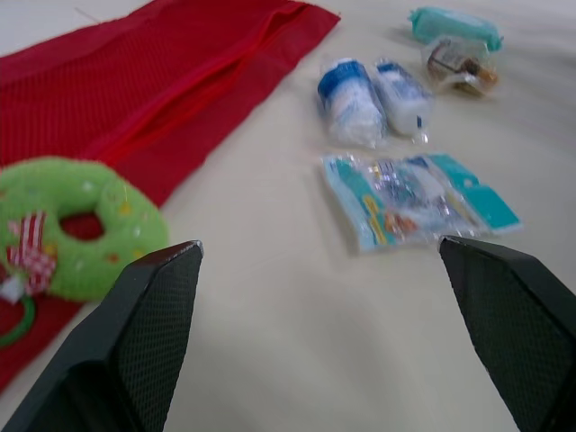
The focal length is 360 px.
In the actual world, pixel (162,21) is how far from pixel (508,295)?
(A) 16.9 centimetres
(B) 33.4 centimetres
B
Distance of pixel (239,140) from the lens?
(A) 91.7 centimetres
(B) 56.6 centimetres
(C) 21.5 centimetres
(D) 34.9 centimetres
C
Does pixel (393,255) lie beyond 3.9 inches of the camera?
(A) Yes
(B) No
A
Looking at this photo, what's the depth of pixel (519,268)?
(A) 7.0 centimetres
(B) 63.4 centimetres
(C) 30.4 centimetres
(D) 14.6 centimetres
A
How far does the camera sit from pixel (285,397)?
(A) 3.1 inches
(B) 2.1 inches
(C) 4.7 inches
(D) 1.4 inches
C
